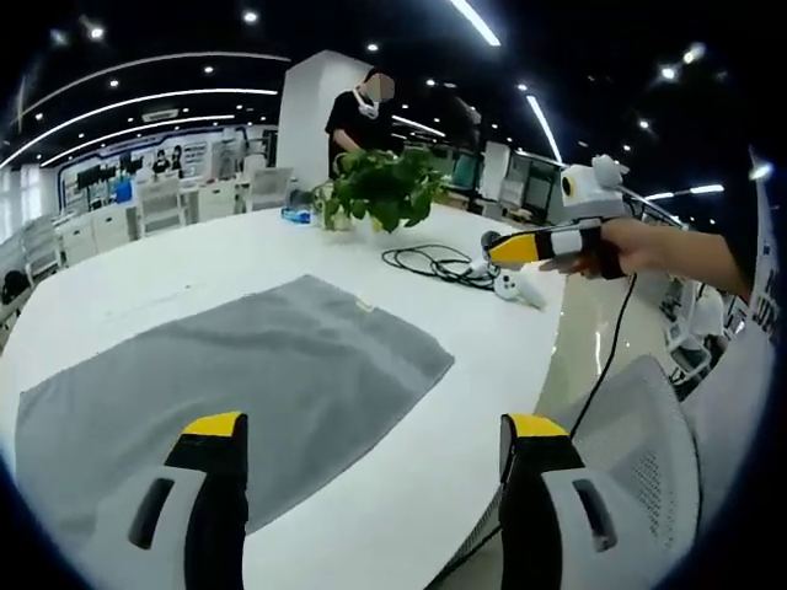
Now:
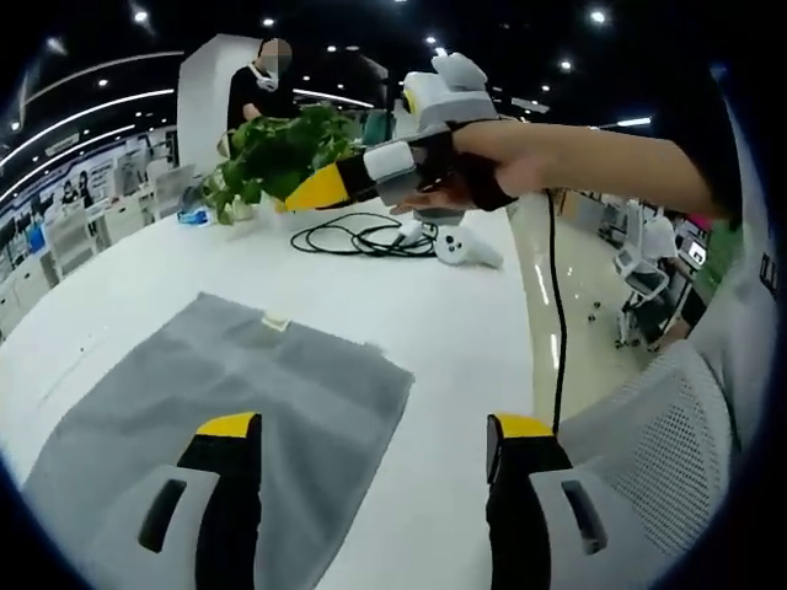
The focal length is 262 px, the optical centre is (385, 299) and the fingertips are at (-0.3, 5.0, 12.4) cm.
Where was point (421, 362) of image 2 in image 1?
[462, 353]
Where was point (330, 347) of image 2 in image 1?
[401, 328]
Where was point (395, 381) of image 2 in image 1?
[441, 359]
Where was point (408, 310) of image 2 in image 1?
[463, 321]
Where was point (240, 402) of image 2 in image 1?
[332, 345]
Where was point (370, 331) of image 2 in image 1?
[432, 327]
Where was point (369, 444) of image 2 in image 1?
[413, 390]
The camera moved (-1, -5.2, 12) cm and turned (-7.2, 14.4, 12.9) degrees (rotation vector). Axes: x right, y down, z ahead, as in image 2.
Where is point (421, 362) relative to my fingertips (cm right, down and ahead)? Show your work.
In image 1: (462, 353)
Lens distortion: small
With the camera's turn undone = (462, 353) rotated by (7.2, -14.4, -12.9) degrees = (400, 308)
Parallax in y = 308 - 362 = -54 px
Pixels from centre = 308 - 299 = 9 px
Depth = (focal length * move down - pixels from centre * move ahead) / parallax = (262 * (-5.2) - 9 * 12) / (-54) = (-1362.4 - 108) / (-54) = -1470.4 / (-54) = 27.2 cm
Right of the camera: about 3.8 cm
Down from the camera: about 6.8 cm
Offset = (right, down, depth) - fingertips = (3.8, 6.8, 27.2) - (-0.3, 5.0, 12.4) = (4.1, 1.8, 14.8) cm
Between the fingers? no
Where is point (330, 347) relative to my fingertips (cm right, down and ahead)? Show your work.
In image 1: (401, 328)
Lens distortion: small
With the camera's turn undone = (401, 328) rotated by (7.2, -14.4, -12.9) degrees = (338, 298)
Parallax in y = 298 - 347 = -49 px
Pixels from centre = 298 - 299 = -1 px
Depth = (focal length * move down - pixels from centre * move ahead) / parallax = (262 * (-5.2) - (-1) * 12) / (-49) = (-1362.4 - (-12)) / (-49) = -1350.4 / (-49) = 27.6 cm
Right of the camera: about -6.0 cm
Down from the camera: about 5.2 cm
Offset = (right, down, depth) - fingertips = (-6.0, 5.2, 27.6) - (-0.3, 5.0, 12.4) = (-5.7, 0.2, 15.2) cm
Between the fingers? no
